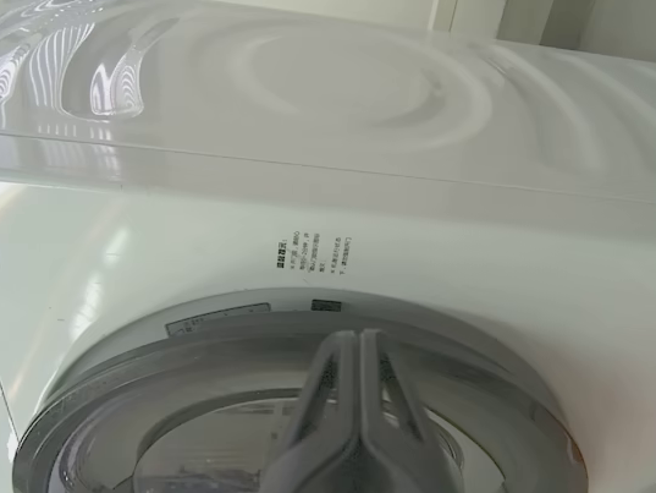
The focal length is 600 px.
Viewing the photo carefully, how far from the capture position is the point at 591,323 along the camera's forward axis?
442 millimetres

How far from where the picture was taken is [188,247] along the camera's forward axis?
1.322 feet

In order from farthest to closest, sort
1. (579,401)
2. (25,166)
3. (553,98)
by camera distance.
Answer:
1. (553,98)
2. (579,401)
3. (25,166)

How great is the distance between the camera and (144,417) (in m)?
0.474

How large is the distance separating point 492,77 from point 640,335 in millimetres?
356

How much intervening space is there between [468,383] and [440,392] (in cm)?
2.2

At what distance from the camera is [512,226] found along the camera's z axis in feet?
1.315

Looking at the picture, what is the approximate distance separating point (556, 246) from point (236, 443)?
0.326 m

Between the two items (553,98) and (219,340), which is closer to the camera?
(219,340)

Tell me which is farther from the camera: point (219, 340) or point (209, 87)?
point (209, 87)

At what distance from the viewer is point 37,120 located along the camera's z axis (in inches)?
17.95

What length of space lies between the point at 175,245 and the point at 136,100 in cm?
16.6

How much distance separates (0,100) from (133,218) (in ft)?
0.592

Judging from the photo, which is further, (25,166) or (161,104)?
(161,104)

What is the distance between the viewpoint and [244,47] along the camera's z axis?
2.161 ft

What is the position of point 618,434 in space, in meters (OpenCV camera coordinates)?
(0.257, 0.167, 0.507)

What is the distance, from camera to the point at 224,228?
0.396m

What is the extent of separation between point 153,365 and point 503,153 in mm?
323

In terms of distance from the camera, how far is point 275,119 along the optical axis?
509 millimetres

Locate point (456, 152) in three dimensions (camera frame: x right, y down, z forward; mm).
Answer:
(102, -74, 487)

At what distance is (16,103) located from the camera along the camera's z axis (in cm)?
47.6

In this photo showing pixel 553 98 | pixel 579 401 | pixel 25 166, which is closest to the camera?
pixel 25 166

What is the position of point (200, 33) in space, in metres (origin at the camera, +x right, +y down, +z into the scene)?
(-0.141, -0.232, 0.682)
